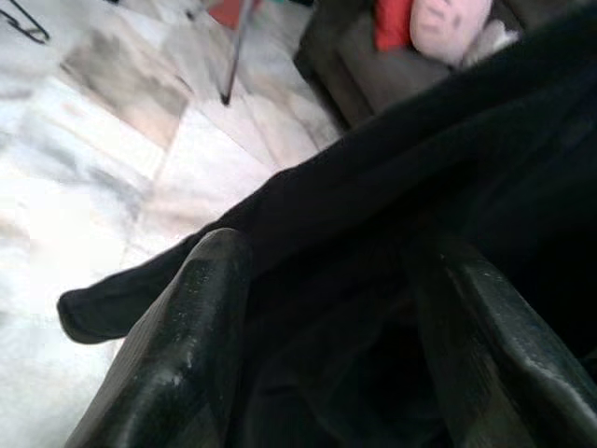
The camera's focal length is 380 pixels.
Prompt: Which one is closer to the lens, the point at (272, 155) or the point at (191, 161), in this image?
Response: The point at (191, 161)

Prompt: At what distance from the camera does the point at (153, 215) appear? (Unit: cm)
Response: Roughly 86.5 centimetres

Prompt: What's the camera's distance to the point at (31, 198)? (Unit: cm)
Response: Roughly 71.7 centimetres

